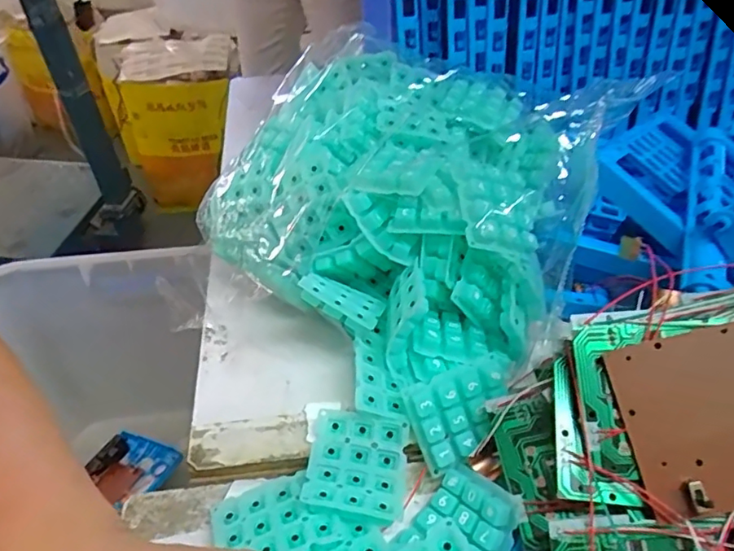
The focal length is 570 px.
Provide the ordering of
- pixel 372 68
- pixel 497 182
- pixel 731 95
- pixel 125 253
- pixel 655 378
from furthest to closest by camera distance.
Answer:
pixel 125 253 > pixel 731 95 > pixel 372 68 > pixel 497 182 > pixel 655 378

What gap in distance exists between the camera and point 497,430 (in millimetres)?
294

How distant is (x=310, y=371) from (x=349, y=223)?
0.311 feet

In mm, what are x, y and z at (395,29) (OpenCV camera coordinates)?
(22, -194, 455)

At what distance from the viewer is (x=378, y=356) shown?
33.7 cm

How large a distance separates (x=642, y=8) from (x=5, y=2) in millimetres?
2314

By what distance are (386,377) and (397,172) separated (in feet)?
0.395

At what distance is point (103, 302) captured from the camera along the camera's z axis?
972 mm

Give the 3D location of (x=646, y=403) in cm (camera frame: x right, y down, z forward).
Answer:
(12.2, 5.6, 24.9)

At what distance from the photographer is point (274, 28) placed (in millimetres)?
1180

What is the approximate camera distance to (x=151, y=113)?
59.87 inches

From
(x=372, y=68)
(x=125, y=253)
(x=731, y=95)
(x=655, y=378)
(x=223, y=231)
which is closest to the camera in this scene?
(x=655, y=378)

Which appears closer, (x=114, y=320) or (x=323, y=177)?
(x=323, y=177)

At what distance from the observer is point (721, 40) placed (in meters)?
0.469

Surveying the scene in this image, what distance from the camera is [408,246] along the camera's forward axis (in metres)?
0.347

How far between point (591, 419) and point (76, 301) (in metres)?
0.933

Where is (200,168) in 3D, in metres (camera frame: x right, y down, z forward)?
(-0.469, -0.300, 1.620)

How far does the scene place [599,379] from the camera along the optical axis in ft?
0.849

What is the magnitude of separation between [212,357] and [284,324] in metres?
0.052

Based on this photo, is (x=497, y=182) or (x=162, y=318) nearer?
(x=497, y=182)

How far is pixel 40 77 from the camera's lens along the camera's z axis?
2.018m

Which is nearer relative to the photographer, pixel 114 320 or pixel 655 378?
pixel 655 378

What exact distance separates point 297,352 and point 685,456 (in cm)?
22.3
